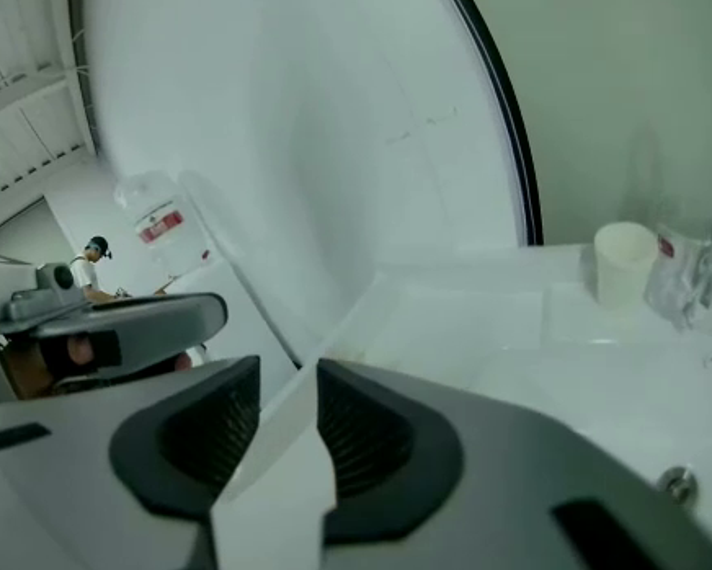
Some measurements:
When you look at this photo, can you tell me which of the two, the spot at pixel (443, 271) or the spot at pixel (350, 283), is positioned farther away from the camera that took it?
the spot at pixel (350, 283)
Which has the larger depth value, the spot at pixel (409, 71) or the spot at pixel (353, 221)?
the spot at pixel (353, 221)
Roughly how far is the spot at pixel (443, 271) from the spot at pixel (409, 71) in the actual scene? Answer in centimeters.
28.4 cm
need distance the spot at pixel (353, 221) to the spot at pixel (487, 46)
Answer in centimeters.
37.4 cm
